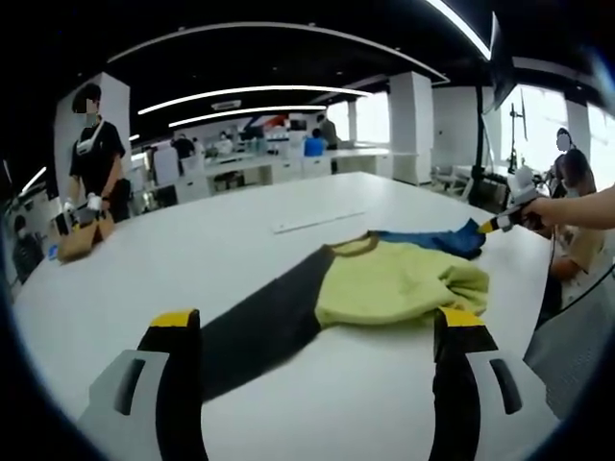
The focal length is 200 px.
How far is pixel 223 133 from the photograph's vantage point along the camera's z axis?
5226 millimetres

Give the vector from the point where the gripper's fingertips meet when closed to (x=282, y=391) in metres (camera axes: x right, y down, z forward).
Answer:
(-0.033, 0.126, 0.041)

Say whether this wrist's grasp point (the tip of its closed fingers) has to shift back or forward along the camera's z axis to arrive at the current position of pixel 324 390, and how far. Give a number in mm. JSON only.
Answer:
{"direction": "forward", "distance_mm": 42}

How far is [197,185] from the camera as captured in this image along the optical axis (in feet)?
6.750

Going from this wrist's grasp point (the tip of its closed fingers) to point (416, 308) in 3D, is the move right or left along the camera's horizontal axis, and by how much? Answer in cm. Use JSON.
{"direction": "right", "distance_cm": 12.6}

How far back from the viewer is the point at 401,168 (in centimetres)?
357.6

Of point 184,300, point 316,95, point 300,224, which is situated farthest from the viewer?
point 316,95

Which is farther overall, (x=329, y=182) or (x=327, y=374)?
(x=329, y=182)

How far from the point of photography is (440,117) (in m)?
3.473

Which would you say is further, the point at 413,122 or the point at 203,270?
the point at 413,122

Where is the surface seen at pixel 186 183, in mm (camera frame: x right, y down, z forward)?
(-1492, -502, 1979)

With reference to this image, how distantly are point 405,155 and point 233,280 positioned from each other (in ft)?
11.612

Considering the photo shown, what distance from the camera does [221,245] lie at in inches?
18.96

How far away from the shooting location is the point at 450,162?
3.599 meters

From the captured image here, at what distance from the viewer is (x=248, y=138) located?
217.72 inches

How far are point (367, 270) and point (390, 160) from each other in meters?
3.079

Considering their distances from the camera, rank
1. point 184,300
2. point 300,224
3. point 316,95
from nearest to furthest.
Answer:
point 184,300 < point 300,224 < point 316,95

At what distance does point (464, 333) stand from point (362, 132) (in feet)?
19.693

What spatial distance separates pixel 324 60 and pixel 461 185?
325.9 cm

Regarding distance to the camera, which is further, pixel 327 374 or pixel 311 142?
pixel 311 142

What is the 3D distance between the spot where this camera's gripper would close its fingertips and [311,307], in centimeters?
16.8

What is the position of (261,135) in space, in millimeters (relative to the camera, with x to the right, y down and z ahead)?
(-1650, -2780, 5615)

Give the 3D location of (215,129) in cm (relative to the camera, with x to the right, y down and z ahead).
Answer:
(-305.3, -298.6, 514.8)

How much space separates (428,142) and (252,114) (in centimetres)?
503.0

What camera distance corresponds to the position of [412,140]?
3412 mm

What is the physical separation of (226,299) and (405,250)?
0.359 metres

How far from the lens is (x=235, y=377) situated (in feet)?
0.572
